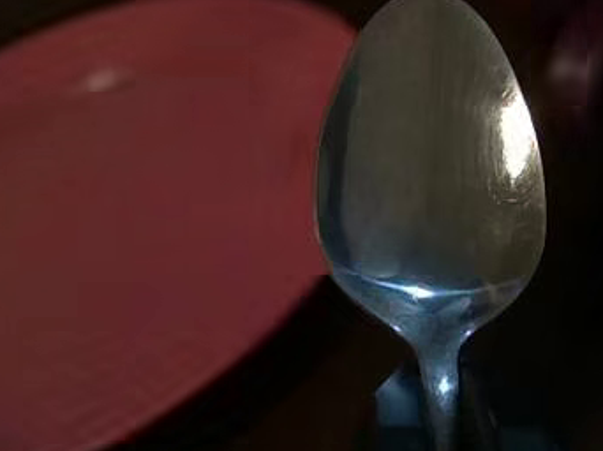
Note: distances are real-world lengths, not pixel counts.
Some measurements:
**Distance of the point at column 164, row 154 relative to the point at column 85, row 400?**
94 millimeters.

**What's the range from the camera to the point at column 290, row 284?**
165 millimeters.

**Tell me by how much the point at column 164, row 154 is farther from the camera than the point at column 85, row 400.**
72 millimeters.

